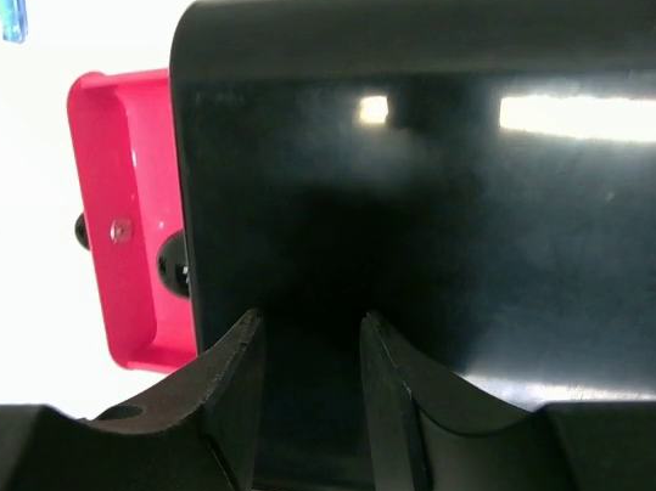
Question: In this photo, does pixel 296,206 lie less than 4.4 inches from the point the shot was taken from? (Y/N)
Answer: N.

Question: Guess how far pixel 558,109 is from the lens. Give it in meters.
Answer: About 0.126 meters from the camera.

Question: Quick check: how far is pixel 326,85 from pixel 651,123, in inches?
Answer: roughly 3.4 inches

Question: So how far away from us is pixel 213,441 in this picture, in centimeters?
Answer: Somewhere near 7.4 centimeters.

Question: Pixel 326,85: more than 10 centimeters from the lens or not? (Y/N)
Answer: Y.

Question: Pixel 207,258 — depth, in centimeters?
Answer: Estimated at 15.7 centimeters.

